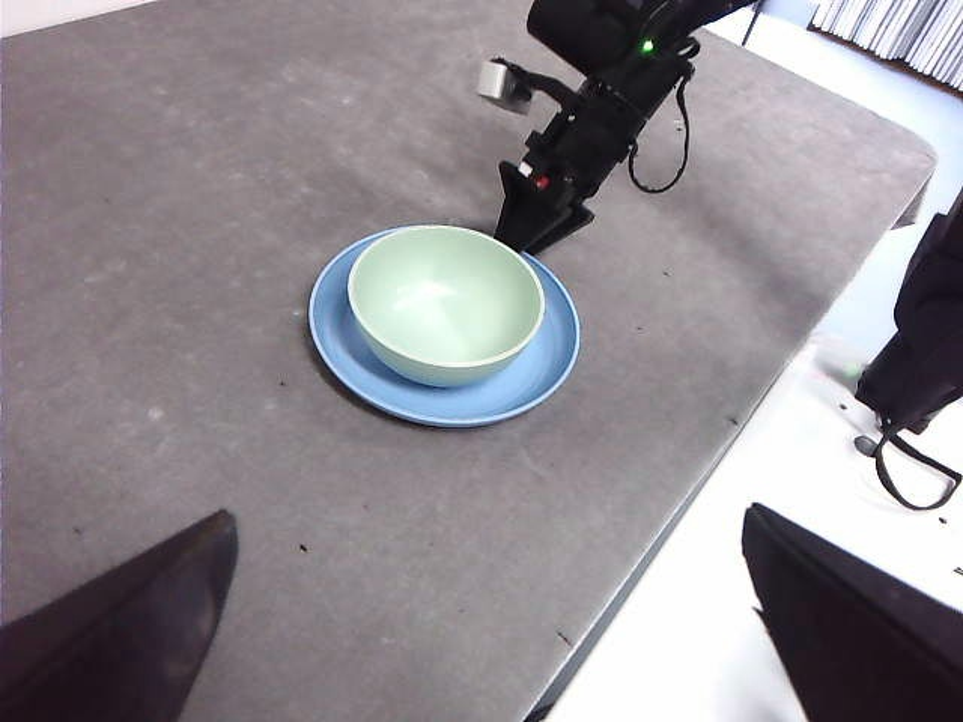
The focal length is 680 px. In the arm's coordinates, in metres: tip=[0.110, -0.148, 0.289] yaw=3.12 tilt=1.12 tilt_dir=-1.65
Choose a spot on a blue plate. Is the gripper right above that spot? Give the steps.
Blue plate: pixel (519, 387)
Where the gripper would land: below the picture
Offset right in the picture: about 0.049 m
Offset up in the picture: about 0.262 m
Picture right, in the arm's axes = (cos(yaw), sin(yaw)) = (cos(3.12), sin(3.12)) = (-1.000, 0.022)
Picture up, in the arm's axes = (-sin(yaw), cos(yaw)) = (-0.022, -1.000)
Move = offset right * picture right + offset up * picture up = 0.049 * (-1.000, 0.022) + 0.262 * (-0.022, -1.000) = (-0.055, -0.261) m
Goal = tip + move = (0.110, -0.148) + (-0.055, -0.261) = (0.055, -0.409) m
Distance to move = sqrt((-0.055)^2 + (-0.261)^2) = 0.267 m
Lined up (within 0.02 m)? 0.267 >= 0.02, so no
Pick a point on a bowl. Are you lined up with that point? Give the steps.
Bowl: pixel (446, 301)
Where the gripper would land: below the picture
Offset right in the picture: about -0.008 m
Offset up in the picture: about 0.336 m
Picture right, in the arm's axes = (cos(yaw), sin(yaw)) = (cos(3.12), sin(3.12)) = (-1.000, 0.022)
Picture up, in the arm's axes = (-sin(yaw), cos(yaw)) = (-0.022, -1.000)
Move = offset right * picture right + offset up * picture up = -0.008 * (-1.000, 0.022) + 0.336 * (-0.022, -1.000) = (0.001, -0.336) m
Goal = tip + move = (0.110, -0.148) + (0.001, -0.336) = (0.111, -0.484) m
Distance to move = sqrt(0.001^2 + (-0.336)^2) = 0.336 m
Lined up (within 0.02 m)? 0.336 >= 0.02, so no
